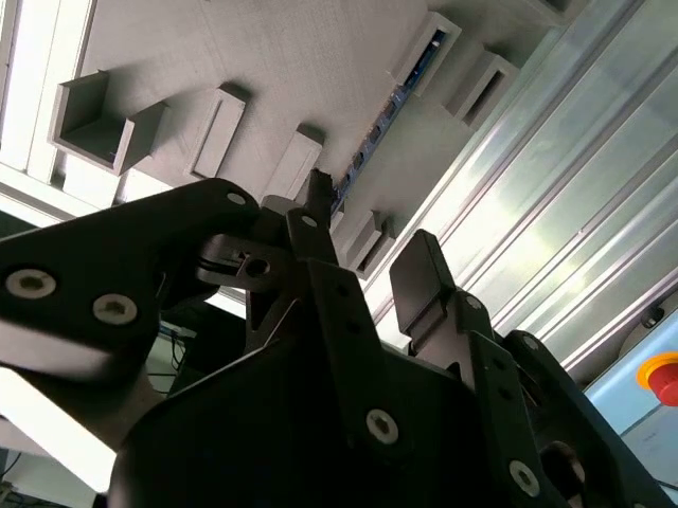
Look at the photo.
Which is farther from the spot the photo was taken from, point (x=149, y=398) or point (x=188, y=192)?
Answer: Point (x=188, y=192) lies farther out.
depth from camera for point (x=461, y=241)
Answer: Estimated at 28.5 centimetres.
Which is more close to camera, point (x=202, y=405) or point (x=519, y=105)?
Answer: Point (x=202, y=405).
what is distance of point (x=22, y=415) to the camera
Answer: Maybe 6.4 centimetres.
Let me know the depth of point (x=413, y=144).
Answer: That's 24.5 centimetres.
